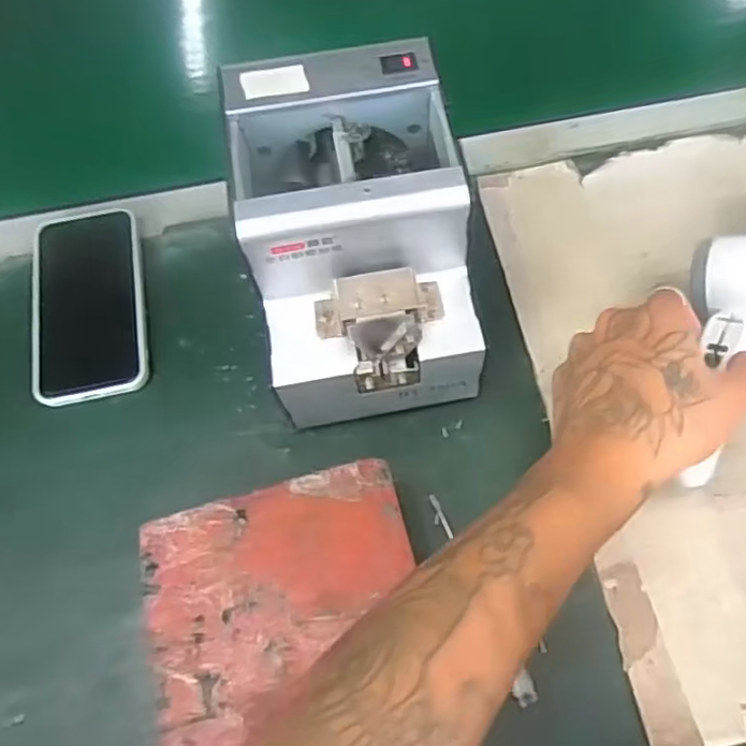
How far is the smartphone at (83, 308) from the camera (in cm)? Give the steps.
Edge pixels: (80, 215), (93, 400)
True span across the view ≈ 13.1 cm
Span in pixels = √((93 - 80)² + (400 - 215)²) = 185 px
Focal length ≈ 690 px
Depth = focal length × true span / span in pixels = 690 × 13.1 / 185 = 48.9 cm
